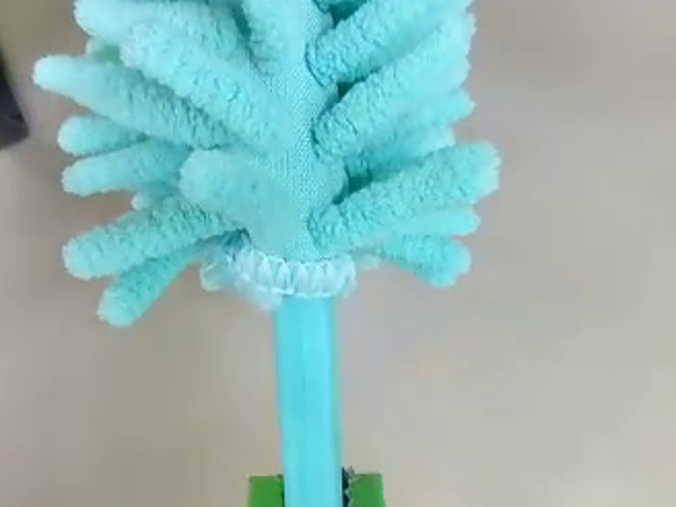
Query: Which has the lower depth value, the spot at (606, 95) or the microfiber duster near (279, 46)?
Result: The microfiber duster near (279, 46).
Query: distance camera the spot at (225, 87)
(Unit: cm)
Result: 10.0 centimeters.
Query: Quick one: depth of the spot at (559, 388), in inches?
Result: 9.8 inches.
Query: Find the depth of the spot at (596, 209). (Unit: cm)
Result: 24.7 centimeters.
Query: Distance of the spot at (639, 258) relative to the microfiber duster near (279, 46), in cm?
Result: 19.3 centimeters.
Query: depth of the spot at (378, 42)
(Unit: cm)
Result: 10.5 centimeters.
